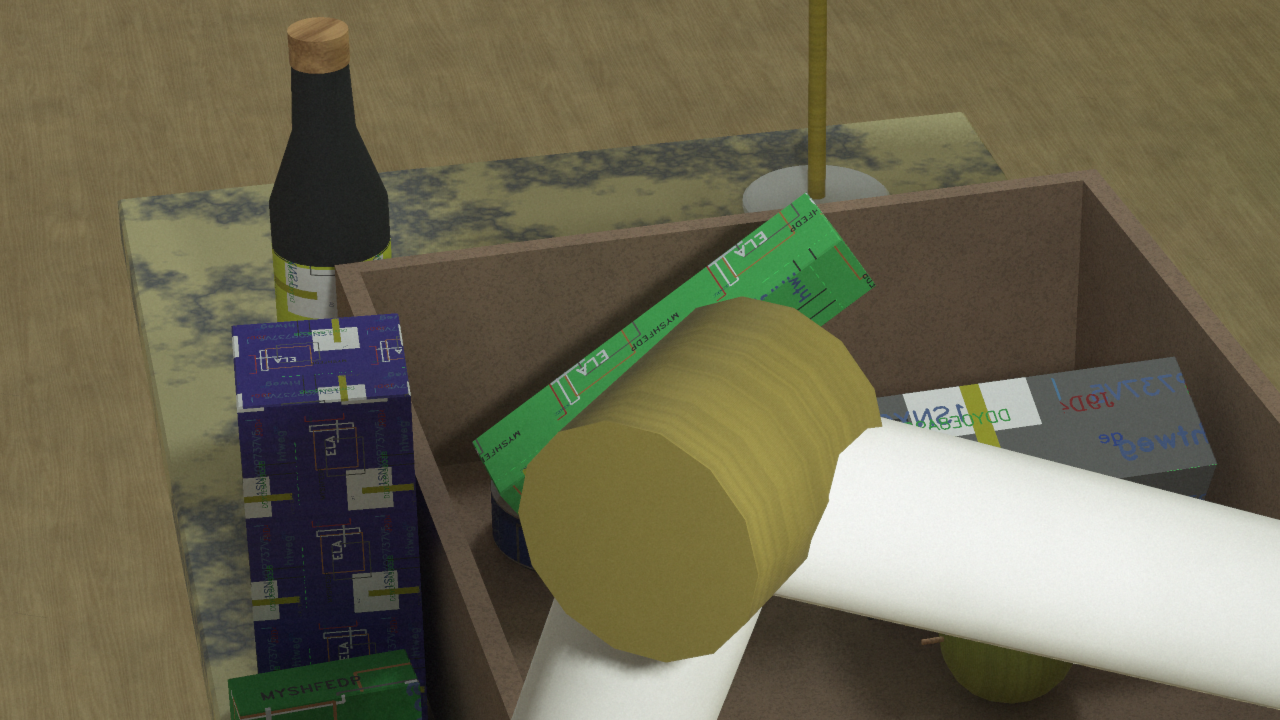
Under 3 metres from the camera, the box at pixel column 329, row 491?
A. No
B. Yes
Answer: B. Yes
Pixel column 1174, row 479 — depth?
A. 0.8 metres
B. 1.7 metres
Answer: B. 1.7 metres
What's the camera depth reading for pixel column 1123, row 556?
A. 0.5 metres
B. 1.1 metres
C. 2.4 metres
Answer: B. 1.1 metres
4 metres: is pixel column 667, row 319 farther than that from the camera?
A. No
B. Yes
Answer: A. No
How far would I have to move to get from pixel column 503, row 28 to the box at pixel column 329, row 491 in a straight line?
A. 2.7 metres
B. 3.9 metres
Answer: A. 2.7 metres
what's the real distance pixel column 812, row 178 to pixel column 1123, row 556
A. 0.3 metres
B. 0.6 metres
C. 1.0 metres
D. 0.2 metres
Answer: C. 1.0 metres
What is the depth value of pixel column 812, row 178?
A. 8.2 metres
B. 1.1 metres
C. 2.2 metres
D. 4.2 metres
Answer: C. 2.2 metres
